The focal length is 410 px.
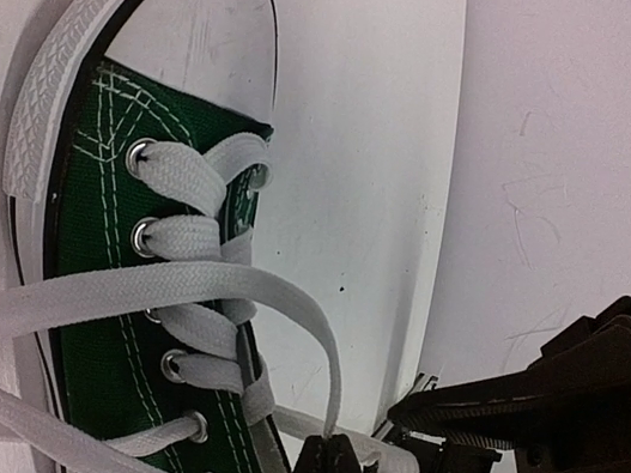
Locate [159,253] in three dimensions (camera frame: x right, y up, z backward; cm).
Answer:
(-3.6, -0.4, -9.0)

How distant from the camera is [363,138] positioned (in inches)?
11.64

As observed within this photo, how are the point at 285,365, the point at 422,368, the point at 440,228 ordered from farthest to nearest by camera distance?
the point at 422,368 → the point at 440,228 → the point at 285,365

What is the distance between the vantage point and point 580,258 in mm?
548

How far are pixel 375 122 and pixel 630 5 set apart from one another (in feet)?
2.02

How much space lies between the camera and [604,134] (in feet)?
1.73

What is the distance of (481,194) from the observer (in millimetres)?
623

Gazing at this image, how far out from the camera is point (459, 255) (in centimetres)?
64.0

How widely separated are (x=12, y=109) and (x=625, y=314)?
21.2cm

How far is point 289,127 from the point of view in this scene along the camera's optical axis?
0.687ft

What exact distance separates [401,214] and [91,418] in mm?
361

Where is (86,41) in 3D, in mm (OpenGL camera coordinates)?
(-53, 45, -77)

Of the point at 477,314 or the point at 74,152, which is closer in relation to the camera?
the point at 74,152

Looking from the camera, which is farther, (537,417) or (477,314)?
(477,314)

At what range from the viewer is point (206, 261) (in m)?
0.10

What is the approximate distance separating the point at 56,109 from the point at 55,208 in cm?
2.3

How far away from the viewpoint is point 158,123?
0.09 meters

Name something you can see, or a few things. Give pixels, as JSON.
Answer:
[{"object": "white lace", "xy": [199, 279]}]
